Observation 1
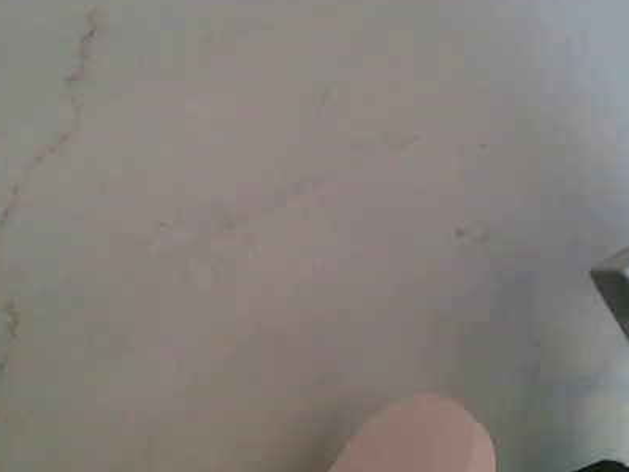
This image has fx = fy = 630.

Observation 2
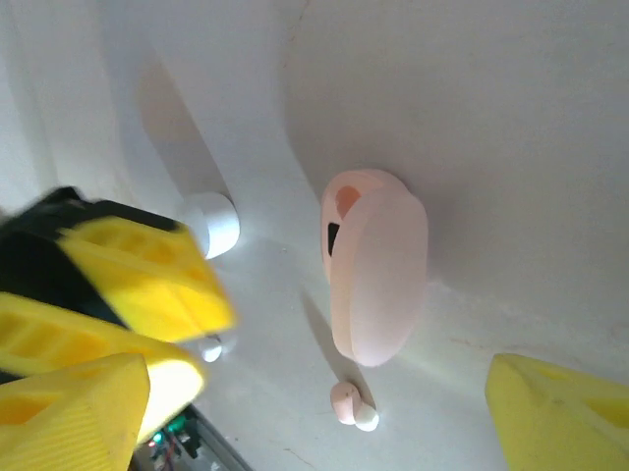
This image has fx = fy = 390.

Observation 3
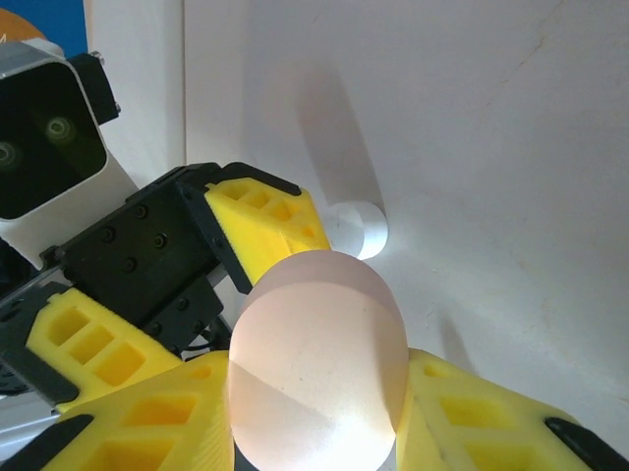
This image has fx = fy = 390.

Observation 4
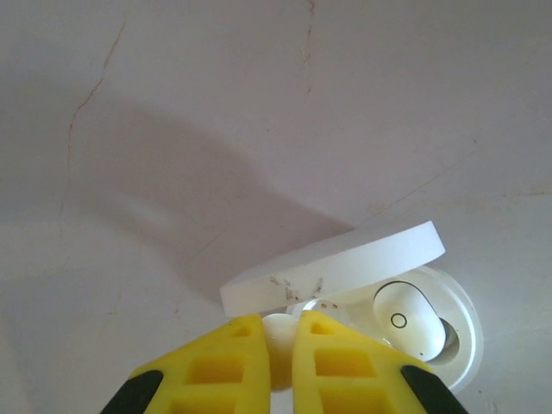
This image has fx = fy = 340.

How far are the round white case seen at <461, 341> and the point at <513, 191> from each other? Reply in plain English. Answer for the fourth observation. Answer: Best guess: 1.8in.
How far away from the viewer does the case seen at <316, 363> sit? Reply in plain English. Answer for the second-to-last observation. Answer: The camera is 3.2in from the case seen at <316, 363>.
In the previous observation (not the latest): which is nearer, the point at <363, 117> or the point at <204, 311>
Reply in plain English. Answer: The point at <204, 311> is in front.
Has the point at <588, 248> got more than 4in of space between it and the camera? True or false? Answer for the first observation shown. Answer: True.
